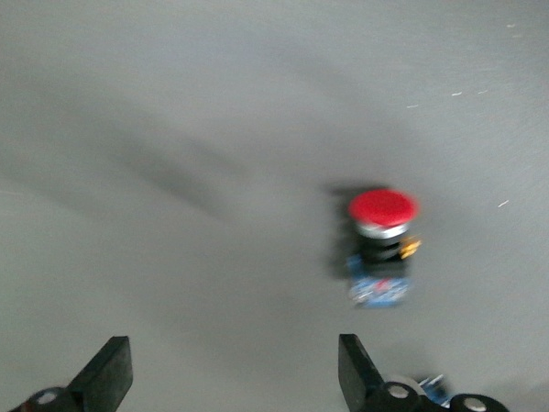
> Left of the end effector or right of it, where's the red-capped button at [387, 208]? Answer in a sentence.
The side of the gripper that the red-capped button at [387, 208] is on is the right.
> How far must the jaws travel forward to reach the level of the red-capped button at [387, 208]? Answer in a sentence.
Ignoring sideways offset, the red-capped button at [387, 208] is ahead of the fingertips along the gripper's pointing direction by 6.9 centimetres.
